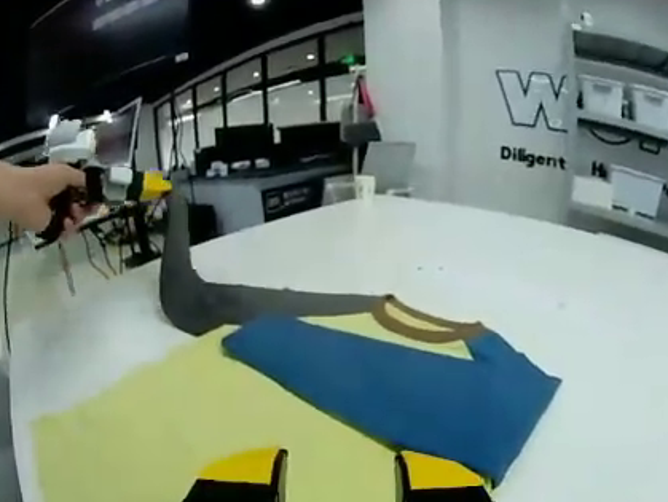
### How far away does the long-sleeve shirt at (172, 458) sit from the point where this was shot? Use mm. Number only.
198

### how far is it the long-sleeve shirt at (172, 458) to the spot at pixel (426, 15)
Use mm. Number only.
2963

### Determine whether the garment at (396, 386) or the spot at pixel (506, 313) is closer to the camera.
garment at (396, 386)

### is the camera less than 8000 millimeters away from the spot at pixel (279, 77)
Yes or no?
yes

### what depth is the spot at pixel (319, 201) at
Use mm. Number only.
2695

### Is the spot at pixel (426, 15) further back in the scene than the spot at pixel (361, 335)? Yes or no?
yes

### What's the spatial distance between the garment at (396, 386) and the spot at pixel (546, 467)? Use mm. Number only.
146

